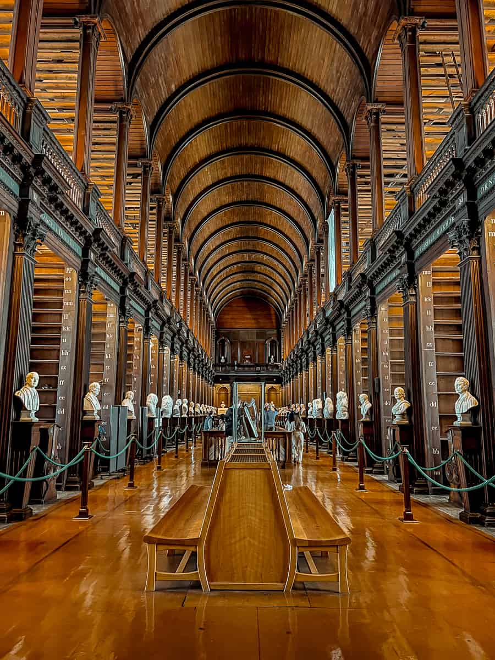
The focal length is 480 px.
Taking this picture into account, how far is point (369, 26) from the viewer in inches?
466

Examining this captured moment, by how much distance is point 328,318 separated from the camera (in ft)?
56.4

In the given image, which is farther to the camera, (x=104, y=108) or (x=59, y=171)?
(x=104, y=108)

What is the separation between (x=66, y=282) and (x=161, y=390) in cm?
806

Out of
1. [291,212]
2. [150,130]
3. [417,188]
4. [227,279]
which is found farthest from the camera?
[227,279]

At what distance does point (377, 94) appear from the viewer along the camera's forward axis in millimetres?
12617

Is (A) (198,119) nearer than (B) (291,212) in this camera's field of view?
Yes

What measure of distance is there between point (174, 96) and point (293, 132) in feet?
17.3

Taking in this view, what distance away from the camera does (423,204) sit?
839 cm

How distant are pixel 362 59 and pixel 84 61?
7234 mm

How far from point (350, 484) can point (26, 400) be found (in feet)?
19.0

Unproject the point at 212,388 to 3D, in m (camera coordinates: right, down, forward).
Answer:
(-3.00, 4.96, 40.81)

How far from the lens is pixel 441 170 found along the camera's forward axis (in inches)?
304

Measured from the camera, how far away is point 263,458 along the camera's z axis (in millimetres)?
6535

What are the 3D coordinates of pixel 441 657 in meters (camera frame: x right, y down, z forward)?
(0.98, 1.66, 2.44)

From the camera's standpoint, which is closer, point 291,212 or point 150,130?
point 150,130

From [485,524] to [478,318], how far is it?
2.63 m

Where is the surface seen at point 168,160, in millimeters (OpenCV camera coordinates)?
(-2976, -6397, 18172)

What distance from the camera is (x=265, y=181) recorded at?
2403 cm

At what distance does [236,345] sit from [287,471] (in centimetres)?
3426

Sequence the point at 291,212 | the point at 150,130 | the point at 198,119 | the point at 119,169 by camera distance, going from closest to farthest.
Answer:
the point at 119,169, the point at 150,130, the point at 198,119, the point at 291,212

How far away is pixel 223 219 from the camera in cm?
2939

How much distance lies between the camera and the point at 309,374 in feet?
76.3
